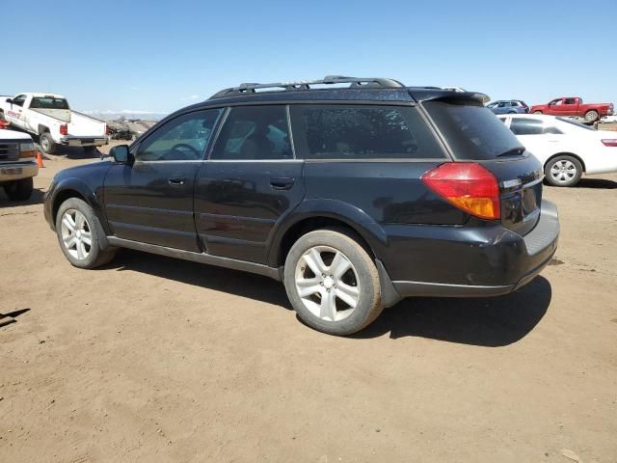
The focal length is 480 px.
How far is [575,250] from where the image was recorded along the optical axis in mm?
5508

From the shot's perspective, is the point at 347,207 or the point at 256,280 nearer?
the point at 347,207

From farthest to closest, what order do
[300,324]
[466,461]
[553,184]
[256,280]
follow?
[553,184] → [256,280] → [300,324] → [466,461]

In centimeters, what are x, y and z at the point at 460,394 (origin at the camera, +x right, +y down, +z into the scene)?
(85, 91, 270)

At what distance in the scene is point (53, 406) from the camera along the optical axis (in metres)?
2.63

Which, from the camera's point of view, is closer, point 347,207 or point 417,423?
point 417,423

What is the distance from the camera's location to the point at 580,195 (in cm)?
938

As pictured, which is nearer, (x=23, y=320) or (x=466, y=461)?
(x=466, y=461)

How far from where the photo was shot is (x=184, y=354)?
320 cm

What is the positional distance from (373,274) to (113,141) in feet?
76.1

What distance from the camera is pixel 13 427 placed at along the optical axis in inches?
96.5

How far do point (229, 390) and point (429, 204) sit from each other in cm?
159

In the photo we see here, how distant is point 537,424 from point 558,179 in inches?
366

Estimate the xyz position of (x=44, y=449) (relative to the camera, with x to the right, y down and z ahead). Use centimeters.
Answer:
(-126, 104, 230)

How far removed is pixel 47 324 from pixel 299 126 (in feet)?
7.89

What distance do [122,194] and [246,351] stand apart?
212 centimetres

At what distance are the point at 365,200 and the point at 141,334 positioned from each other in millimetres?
1883

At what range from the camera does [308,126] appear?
349 centimetres

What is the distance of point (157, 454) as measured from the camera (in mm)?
2256

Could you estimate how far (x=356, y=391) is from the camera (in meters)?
2.75

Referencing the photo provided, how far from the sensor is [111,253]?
494cm

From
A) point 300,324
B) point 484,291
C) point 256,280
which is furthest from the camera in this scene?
point 256,280

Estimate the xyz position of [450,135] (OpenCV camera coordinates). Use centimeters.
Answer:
(87, -59, 296)
